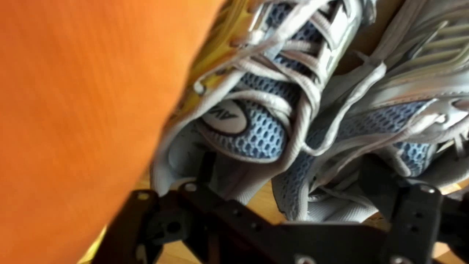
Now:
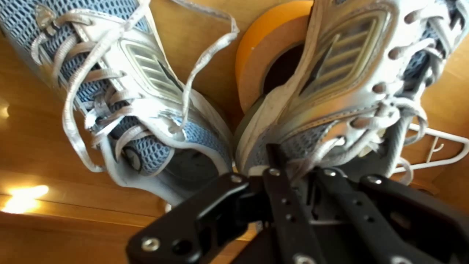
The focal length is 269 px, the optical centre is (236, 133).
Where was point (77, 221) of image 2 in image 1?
out of view
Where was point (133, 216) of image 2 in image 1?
out of view
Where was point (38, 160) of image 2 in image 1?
hidden
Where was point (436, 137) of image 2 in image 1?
out of view
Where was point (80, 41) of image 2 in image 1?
hidden
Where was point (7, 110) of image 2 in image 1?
hidden
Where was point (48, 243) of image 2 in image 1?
out of view
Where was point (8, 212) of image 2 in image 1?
out of view
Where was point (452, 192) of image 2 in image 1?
out of view
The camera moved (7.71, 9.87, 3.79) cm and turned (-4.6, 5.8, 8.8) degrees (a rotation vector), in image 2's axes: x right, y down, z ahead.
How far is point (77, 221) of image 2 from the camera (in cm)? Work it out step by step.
Same point in image 1: out of view, so can't triangulate
Estimated depth ≈ 32.7 cm
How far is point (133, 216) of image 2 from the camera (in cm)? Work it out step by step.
Same point in image 1: out of view, so can't triangulate
Estimated depth ≈ 35.3 cm
